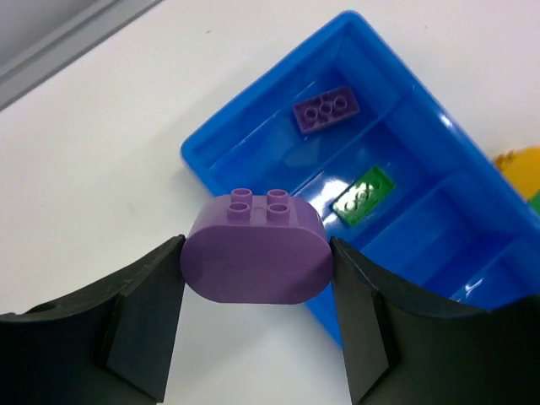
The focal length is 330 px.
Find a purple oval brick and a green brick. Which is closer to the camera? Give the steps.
Purple oval brick: pixel (256, 249), depth ≈ 13.1 cm
Green brick: pixel (374, 186), depth ≈ 34.7 cm
Compare the depths: 13.1 < 34.7
Closer: purple oval brick
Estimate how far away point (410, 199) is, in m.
0.339
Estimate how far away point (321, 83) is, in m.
0.362
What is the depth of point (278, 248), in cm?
13.1
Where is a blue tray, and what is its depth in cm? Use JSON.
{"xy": [452, 229], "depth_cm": 35.2}
